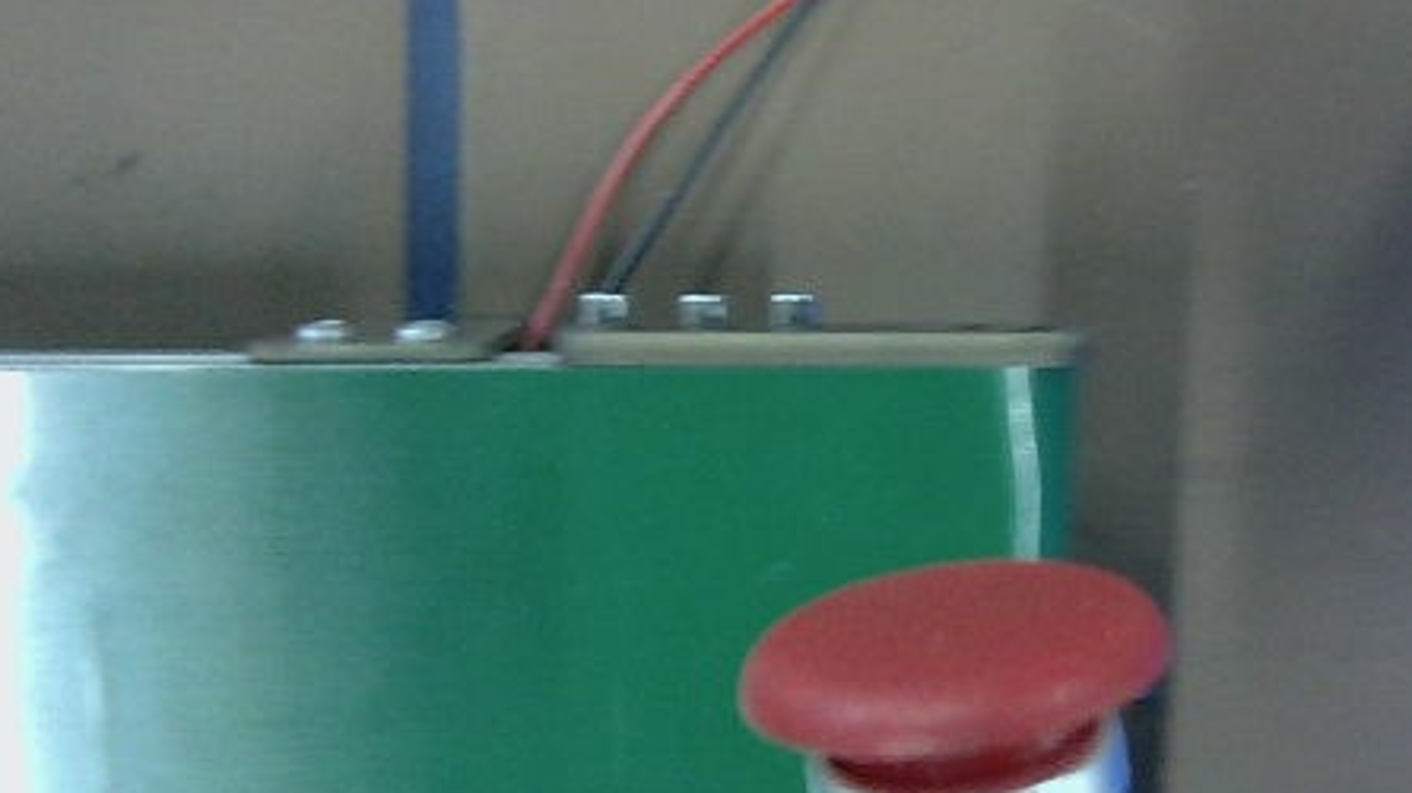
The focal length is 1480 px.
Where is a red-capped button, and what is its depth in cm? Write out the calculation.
Location: (943, 677)
Endpoints: (743, 710), (1170, 645)
Apparent span = √((1170 - 743)² + (710 - 645)²) = 432 px
Actual span ≈ 4.2 cm
Depth = focal length · actual span / apparent span = 1480 · 4.2 / 432 = 14.4 cm
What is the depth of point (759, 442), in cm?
22.6
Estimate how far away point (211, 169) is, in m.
0.277
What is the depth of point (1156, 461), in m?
0.307
